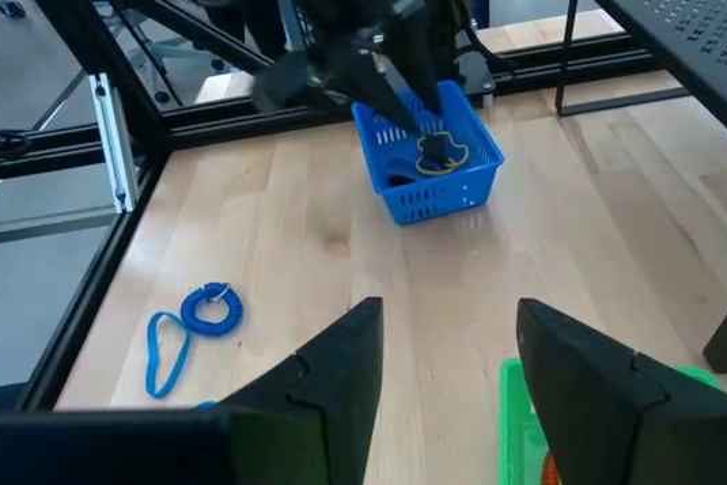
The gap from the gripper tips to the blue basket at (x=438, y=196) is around 28.9 cm.
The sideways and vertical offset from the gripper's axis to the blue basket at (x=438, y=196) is 1.0 cm to the right and 4.5 cm down.
